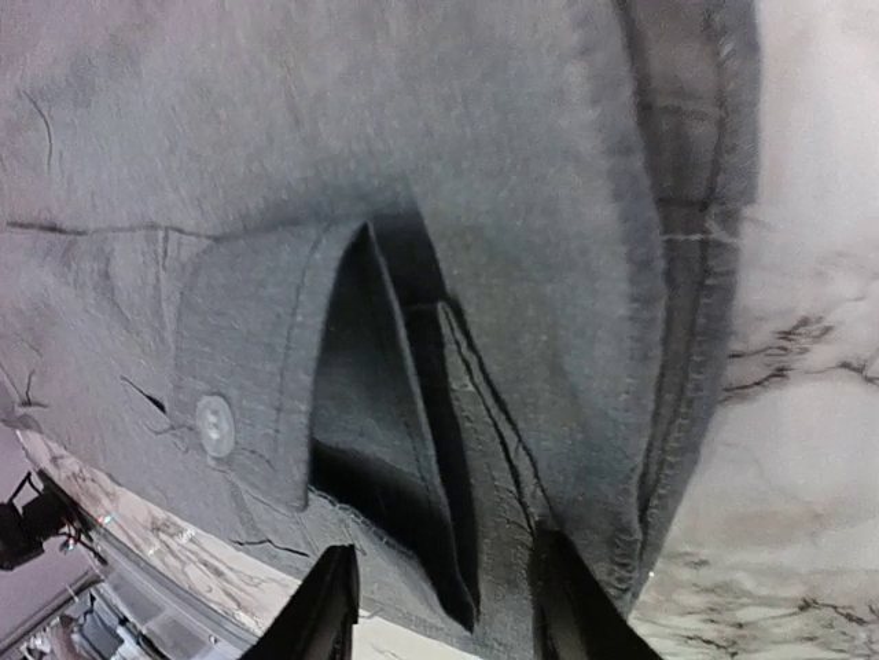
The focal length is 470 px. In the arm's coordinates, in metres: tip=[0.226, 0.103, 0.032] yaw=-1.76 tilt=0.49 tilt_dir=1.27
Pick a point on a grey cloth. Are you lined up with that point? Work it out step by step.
Grey cloth: pixel (426, 233)
Where the gripper would land: (463, 521)
Gap right in the image ≈ -0.009 m
Gap up in the image ≈ 0.067 m
Image right, in the arm's axes = (cos(yaw), sin(yaw)) = (cos(-1.76), sin(-1.76)) = (-0.188, -0.982)
Image up, in the arm's axes = (-sin(yaw), cos(yaw)) = (0.982, -0.188)
Move = gap right · image right + gap up · image up = -0.009 · (-0.188, -0.982) + 0.067 · (0.982, -0.188) = (0.067, -0.004) m
New position = tip + move = (0.226, 0.103) + (0.067, -0.004) = (0.293, 0.099) m
Distance to move = √(0.067² + (-0.004)²) = 0.067 m
Lined up (within 0.02 m)? 0.067 ≥ 0.02, so no
